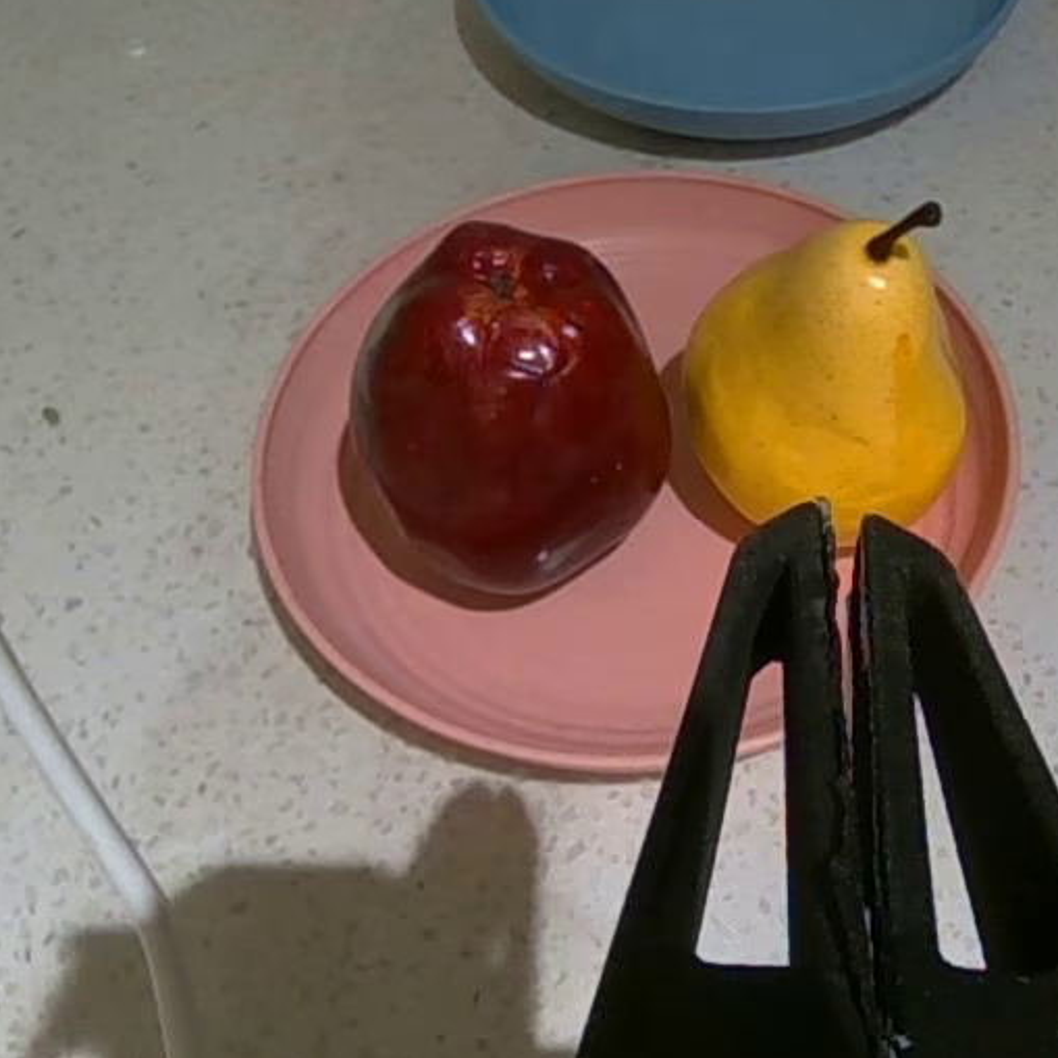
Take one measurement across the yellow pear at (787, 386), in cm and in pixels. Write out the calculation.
Actual span ≈ 6.1 cm
Edge pixels: (681, 403), (958, 361)
Apparent span = √((958 − 681)² + (403 − 361)²) = 280 px
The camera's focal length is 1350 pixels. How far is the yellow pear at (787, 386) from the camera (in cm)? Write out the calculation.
Depth = focal length × actual span / apparent span = 1350 × 6.1 / 280 = 29.4 cm
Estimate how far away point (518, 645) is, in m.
0.305
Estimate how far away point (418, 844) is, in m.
0.284
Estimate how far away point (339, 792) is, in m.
0.290
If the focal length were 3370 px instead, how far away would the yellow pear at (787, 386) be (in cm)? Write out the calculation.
Depth = focal length × actual span / apparent span = 3370 × 6.1 / 280 = 73.4 cm
